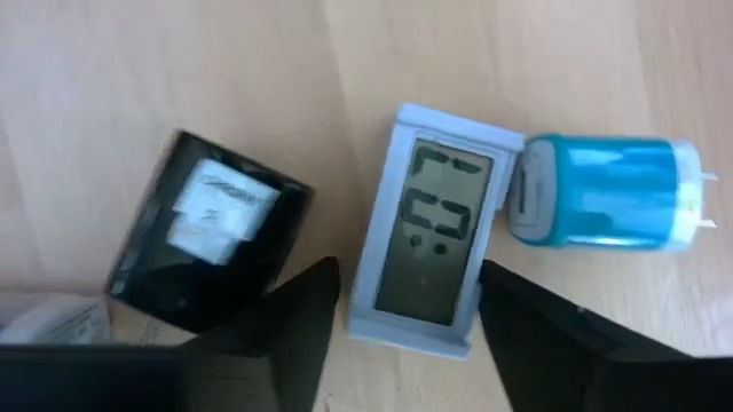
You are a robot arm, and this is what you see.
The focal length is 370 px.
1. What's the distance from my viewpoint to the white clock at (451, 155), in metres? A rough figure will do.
0.09 metres
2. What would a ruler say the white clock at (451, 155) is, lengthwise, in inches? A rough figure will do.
2 inches
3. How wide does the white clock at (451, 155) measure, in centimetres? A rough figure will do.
3 centimetres
